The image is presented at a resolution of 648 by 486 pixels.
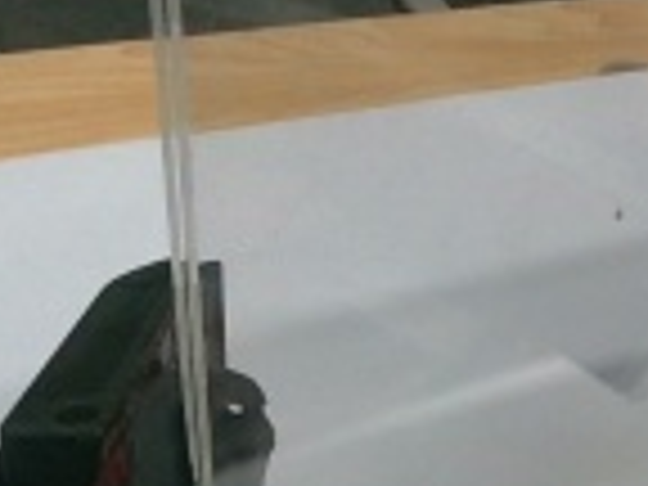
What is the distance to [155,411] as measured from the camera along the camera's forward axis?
79 mm

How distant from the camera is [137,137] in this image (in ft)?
1.282

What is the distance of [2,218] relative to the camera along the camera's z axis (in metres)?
0.320

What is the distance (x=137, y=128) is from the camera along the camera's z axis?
394mm

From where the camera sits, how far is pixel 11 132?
0.382m

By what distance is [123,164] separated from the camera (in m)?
0.348

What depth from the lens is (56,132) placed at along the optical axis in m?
0.385
